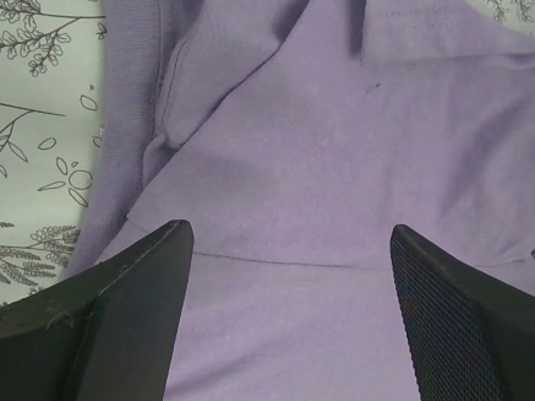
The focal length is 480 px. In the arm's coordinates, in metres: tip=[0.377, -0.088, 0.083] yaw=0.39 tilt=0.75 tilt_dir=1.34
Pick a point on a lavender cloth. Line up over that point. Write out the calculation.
Lavender cloth: at (303, 107)
Where the gripper would land: (227, 188)
Error right in the image ≈ 0.032 m
Error up in the image ≈ 0.030 m
Image right, in the arm's axes = (cos(yaw), sin(yaw)) = (cos(0.39), sin(0.39)) = (0.925, 0.380)
Image up, in the arm's axes = (-sin(yaw), cos(yaw)) = (-0.380, 0.925)
Move = error right * image right + error up * image up = 0.032 * (0.925, 0.380) + 0.030 * (-0.380, 0.925) = (0.018, 0.040) m
Goal = tip + move = (0.377, -0.088) + (0.018, 0.040) = (0.395, -0.048) m
Distance to move = sqrt(0.018^2 + 0.040^2) = 0.044 m
Lined up to begin with (within 0.02 m)? 0.044 >= 0.02, so no
